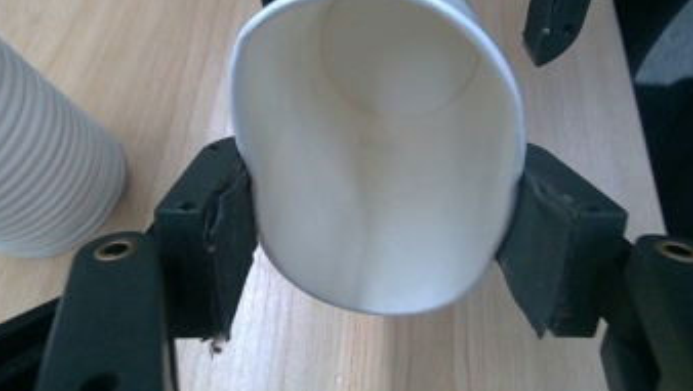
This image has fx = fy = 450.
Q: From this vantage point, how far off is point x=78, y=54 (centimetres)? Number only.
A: 25.1
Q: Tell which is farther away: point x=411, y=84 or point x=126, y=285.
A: point x=411, y=84
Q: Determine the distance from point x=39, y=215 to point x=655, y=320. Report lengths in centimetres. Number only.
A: 20.1
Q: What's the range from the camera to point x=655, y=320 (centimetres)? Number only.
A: 6.0
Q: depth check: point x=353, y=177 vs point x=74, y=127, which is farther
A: point x=74, y=127
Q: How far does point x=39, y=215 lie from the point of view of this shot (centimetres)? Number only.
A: 17.6
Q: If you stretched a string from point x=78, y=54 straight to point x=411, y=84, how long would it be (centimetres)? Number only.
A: 22.5
